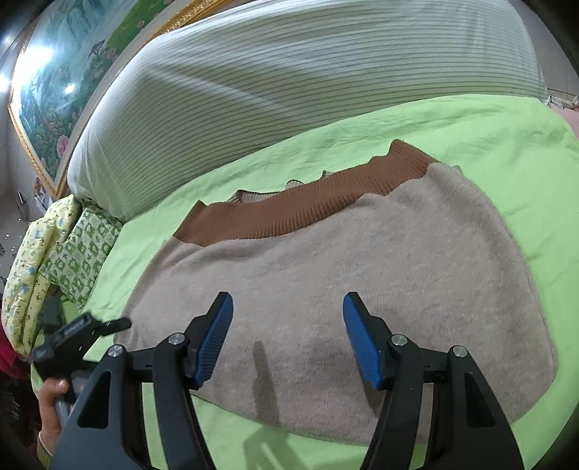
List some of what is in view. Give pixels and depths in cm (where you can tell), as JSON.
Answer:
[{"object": "floral quilt", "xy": [46, 252]}, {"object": "beige sweater", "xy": [362, 274], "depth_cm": 15.8}, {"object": "striped white pillow", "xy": [308, 90], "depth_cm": 33.2}, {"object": "brown ribbed band", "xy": [311, 202]}, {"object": "framed painting", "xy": [72, 64]}, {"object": "green bed sheet", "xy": [488, 119]}]

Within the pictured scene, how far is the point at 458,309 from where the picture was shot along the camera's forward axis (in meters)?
0.107

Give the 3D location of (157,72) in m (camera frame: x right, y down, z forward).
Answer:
(-0.256, -0.327, 0.285)

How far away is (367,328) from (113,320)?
0.848 feet

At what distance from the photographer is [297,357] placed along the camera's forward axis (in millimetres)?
132

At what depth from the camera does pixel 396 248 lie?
16.0cm

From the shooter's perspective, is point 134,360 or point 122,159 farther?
point 122,159

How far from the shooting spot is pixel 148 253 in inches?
15.90

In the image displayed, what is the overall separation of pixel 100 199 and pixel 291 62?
0.647 m

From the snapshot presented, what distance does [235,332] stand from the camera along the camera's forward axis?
0.541 feet

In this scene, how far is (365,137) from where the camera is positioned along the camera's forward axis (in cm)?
32.7

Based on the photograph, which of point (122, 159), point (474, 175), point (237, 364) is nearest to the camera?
point (237, 364)

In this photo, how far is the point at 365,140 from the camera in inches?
12.73

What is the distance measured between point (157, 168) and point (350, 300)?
51.1 cm

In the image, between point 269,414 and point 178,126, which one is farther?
point 178,126

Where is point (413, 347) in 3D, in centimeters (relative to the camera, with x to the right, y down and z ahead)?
(4.5, 3.9, 6.6)

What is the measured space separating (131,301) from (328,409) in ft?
0.914

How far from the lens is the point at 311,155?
1.171 ft
